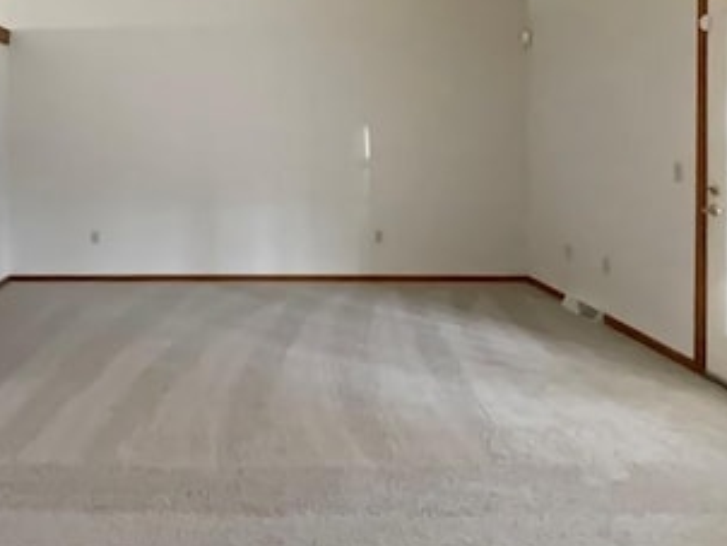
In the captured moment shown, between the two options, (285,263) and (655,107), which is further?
(285,263)

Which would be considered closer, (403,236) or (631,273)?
(631,273)

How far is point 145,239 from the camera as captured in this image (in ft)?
28.8

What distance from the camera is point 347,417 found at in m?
4.58

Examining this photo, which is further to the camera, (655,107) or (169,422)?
(655,107)

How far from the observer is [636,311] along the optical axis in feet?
21.2

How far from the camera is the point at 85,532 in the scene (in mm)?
3153

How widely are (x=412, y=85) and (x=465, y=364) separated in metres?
3.79

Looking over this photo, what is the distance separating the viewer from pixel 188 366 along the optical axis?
5.50m

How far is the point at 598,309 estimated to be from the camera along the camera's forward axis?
717 cm

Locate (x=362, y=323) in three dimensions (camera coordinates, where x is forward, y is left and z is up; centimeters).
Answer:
(694, 2, -34)

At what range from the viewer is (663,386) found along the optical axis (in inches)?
208

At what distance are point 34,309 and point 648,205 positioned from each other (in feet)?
13.9

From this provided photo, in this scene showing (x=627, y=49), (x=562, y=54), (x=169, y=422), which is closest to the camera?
(x=169, y=422)

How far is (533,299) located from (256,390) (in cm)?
356

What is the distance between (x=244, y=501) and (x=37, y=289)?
5.24 m

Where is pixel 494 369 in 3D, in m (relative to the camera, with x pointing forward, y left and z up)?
(5.62, -0.69, -0.52)

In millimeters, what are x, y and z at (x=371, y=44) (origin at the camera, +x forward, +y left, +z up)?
(8787, -54, 1960)

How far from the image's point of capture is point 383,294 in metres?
8.25

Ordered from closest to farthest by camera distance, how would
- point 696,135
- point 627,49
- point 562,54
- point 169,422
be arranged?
point 169,422 < point 696,135 < point 627,49 < point 562,54

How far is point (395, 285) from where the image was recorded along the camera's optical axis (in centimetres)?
877

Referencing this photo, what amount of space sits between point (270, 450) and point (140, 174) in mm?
5177

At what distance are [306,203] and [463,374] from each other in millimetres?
3720
